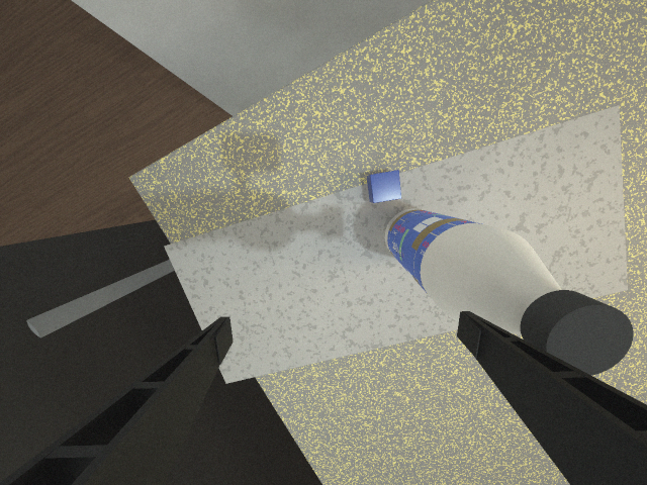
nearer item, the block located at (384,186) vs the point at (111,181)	the block located at (384,186)
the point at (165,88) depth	97.9 cm
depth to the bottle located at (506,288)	11.4 cm
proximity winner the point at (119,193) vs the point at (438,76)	the point at (438,76)
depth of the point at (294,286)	31.3 cm
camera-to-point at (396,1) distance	72.5 cm
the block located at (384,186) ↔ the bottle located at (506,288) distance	16.2 cm
